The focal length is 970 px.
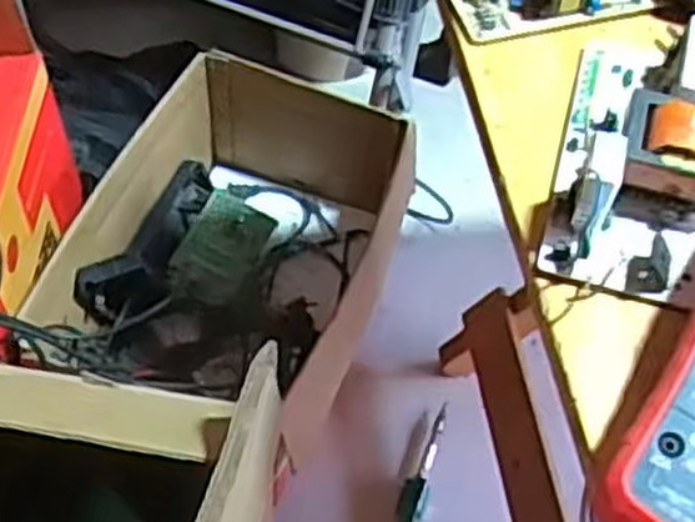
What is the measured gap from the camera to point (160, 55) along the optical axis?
120.6cm

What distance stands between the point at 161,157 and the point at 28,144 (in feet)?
0.55

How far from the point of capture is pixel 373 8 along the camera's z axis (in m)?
0.95

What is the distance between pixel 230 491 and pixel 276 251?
493 millimetres

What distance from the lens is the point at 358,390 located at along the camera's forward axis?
1.05 meters

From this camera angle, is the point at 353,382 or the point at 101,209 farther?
the point at 353,382

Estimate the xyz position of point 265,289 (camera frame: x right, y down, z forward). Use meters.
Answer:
(-0.087, 0.030, 1.017)

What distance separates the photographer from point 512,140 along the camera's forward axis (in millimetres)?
510

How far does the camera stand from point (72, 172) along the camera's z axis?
3.403 feet

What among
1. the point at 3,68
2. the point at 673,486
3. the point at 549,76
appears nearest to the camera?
the point at 673,486

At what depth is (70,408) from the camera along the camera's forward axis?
65.6 centimetres

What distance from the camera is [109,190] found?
941mm

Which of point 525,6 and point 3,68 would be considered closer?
point 525,6

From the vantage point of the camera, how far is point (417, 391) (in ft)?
3.39

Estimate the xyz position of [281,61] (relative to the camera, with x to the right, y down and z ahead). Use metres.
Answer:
(-0.089, -0.267, 1.296)

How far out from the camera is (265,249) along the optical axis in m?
1.04

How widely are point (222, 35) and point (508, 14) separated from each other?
2.389ft

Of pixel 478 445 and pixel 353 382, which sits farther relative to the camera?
pixel 353 382

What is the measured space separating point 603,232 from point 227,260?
2.019 ft

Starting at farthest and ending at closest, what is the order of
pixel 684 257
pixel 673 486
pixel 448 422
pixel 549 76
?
pixel 448 422 → pixel 549 76 → pixel 684 257 → pixel 673 486

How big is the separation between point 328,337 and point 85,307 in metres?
0.25

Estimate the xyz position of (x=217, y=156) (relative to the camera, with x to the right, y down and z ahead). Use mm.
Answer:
(-154, -124, 1145)

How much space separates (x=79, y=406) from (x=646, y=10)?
0.44m
